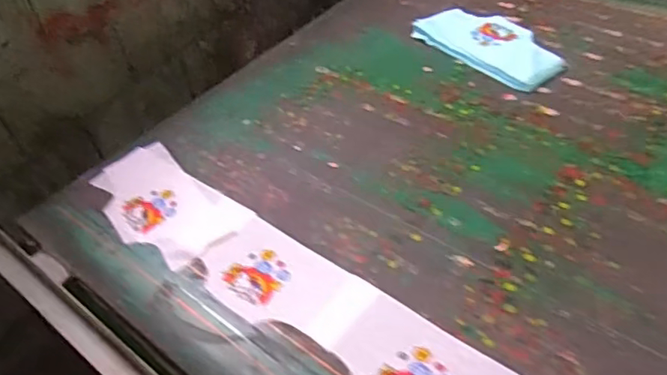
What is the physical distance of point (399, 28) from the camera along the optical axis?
1.131 m

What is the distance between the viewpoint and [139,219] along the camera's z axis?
0.819 m

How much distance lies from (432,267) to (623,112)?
0.447 m

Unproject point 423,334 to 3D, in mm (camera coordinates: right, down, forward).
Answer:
(107, 175, 650)

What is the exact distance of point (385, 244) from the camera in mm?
741

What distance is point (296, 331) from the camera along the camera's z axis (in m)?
0.669

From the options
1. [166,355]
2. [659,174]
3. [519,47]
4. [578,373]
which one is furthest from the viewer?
[519,47]

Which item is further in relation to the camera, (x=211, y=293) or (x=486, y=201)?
(x=486, y=201)

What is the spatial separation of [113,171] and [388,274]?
0.495 metres

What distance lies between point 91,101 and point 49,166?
215mm

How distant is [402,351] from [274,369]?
0.152 meters

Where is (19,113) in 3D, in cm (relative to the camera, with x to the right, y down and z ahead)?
(-79.3, -18.7, 137.4)

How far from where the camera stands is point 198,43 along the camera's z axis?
178.7cm

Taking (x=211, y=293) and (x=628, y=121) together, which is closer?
(x=211, y=293)

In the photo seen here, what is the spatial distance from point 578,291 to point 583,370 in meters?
0.110

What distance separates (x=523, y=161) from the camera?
2.755 ft

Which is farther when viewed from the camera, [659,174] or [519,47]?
[519,47]

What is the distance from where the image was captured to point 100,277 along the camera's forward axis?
0.753 m

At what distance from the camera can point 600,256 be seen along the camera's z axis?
0.709m

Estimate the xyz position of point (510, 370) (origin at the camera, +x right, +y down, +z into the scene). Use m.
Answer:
(0.199, 0.205, 0.611)

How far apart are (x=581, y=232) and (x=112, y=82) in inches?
52.52

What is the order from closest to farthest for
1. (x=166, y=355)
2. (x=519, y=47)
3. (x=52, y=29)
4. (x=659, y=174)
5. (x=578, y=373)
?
(x=578, y=373), (x=166, y=355), (x=659, y=174), (x=519, y=47), (x=52, y=29)

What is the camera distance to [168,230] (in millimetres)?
798
